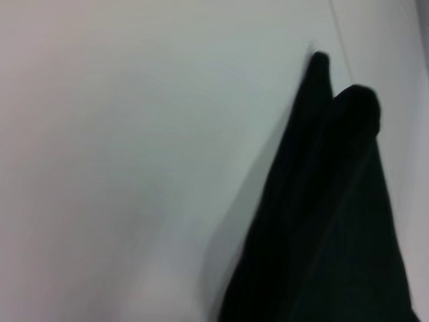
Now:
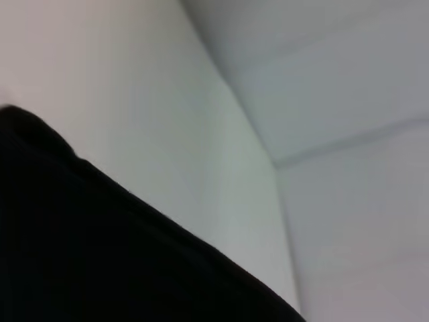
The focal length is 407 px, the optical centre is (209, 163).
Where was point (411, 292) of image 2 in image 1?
out of view
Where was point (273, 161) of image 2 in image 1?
out of view
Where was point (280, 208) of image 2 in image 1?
out of view
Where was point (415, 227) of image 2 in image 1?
out of view
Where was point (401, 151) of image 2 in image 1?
out of view
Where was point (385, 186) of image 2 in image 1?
out of view
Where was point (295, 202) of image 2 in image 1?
out of view
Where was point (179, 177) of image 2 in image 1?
[396, 150]
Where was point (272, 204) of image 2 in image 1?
out of view
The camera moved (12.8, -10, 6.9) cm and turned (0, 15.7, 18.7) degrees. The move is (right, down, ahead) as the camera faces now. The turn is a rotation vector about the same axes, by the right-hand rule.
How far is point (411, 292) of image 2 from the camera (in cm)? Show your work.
In image 1: out of view, so can't triangulate
Depth ≈ 88.2 cm
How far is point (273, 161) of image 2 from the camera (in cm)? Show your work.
In image 1: out of view, so can't triangulate
Depth ≈ 121.2 cm
